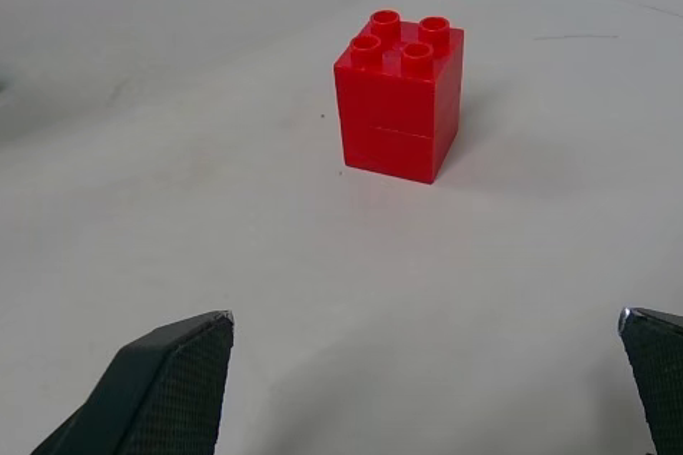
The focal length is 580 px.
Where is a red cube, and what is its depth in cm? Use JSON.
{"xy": [398, 73], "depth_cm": 15.5}
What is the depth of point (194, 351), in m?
0.08
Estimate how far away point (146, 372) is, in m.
0.07
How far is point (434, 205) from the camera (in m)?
0.17
